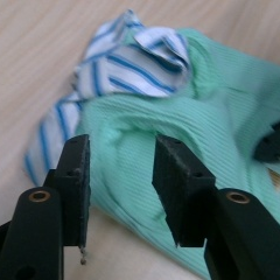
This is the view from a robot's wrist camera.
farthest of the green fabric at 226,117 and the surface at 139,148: the green fabric at 226,117
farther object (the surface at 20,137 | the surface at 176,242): the surface at 20,137
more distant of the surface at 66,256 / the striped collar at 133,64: the striped collar at 133,64
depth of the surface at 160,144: 10.0 cm
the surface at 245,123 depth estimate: 19.8 cm
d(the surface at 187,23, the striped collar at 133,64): 9.0 cm
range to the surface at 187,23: 22.6 cm
